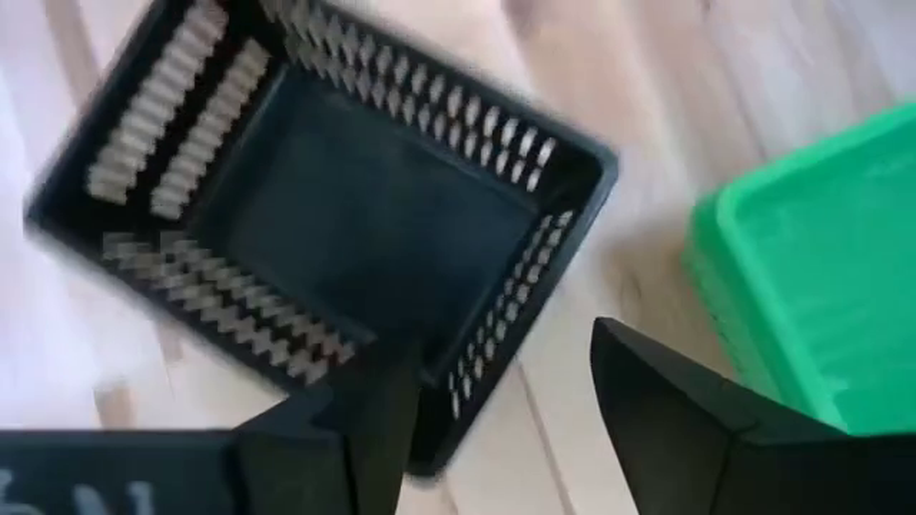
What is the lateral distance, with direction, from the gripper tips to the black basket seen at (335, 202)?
That's 6.6 centimeters to the left.

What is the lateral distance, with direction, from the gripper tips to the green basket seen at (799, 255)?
That's 11.6 centimeters to the right.

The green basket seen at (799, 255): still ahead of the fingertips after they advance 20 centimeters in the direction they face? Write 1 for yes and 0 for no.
0

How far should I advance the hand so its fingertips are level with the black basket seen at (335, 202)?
9.8 centimeters more.

